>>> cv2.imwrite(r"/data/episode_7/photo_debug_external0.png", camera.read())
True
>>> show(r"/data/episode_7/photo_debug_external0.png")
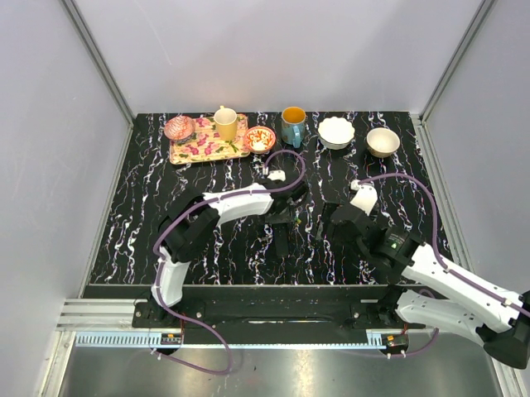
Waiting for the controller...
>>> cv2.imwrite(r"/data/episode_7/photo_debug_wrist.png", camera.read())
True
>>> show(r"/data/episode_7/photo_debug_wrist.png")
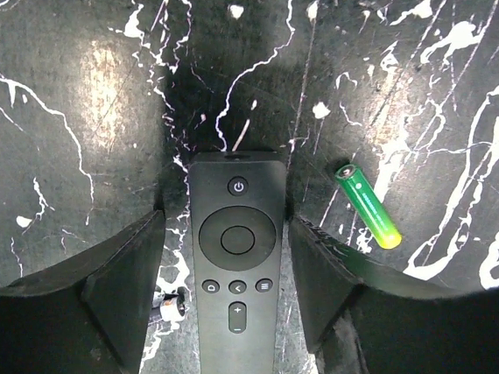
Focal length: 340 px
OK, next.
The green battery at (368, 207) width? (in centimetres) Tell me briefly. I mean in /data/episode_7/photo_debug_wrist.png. Something like 1.0 cm.
